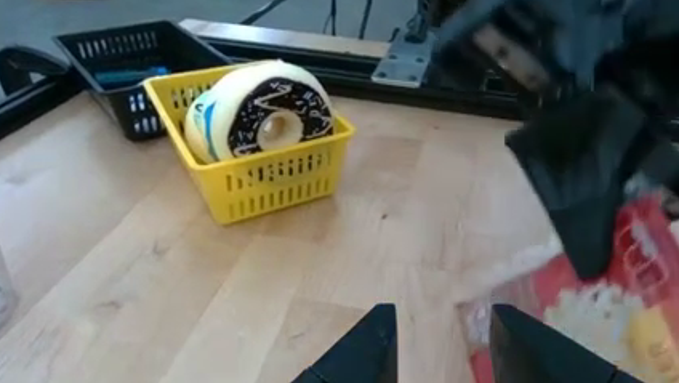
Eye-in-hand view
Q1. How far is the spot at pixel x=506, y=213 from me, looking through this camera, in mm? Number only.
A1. 379

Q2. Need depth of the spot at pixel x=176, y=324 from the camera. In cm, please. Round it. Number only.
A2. 29

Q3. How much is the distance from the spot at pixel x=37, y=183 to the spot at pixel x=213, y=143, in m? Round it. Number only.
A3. 0.17

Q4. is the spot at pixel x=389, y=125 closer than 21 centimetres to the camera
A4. no

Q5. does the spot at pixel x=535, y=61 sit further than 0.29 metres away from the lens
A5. no

